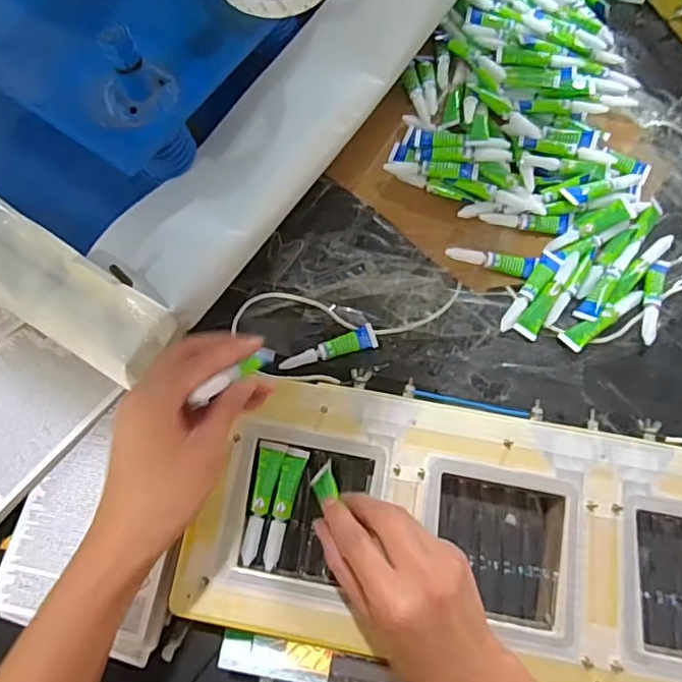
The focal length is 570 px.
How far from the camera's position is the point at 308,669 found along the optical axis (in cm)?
39.3

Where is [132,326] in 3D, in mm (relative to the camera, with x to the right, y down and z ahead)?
(-148, -11, 399)

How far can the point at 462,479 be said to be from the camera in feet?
1.415

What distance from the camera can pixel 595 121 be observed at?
0.530 m

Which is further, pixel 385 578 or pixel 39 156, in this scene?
pixel 39 156

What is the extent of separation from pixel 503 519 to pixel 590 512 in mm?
59

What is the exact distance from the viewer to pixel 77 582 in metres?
0.301

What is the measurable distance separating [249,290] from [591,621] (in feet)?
1.131

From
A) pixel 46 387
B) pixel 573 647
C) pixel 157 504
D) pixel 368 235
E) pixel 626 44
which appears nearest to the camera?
pixel 157 504

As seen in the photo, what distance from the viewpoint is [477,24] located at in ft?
1.787

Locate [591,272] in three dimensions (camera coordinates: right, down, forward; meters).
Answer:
(0.211, -0.059, 0.490)

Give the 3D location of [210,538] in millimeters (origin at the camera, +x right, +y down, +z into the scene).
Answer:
(-91, 136, 408)

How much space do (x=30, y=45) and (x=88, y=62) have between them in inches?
1.89

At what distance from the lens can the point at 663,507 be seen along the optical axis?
0.423 metres

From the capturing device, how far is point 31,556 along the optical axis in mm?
417

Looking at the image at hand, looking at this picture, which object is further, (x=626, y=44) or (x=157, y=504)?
(x=626, y=44)

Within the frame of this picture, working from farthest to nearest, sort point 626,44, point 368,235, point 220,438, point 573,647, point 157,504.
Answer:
1. point 626,44
2. point 368,235
3. point 573,647
4. point 220,438
5. point 157,504

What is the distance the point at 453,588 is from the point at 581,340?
243 mm

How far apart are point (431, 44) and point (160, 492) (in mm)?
485

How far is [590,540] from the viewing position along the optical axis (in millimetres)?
416

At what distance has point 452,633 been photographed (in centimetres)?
32.9

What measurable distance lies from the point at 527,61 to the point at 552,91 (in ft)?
0.145

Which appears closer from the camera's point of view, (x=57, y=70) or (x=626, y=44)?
(x=57, y=70)
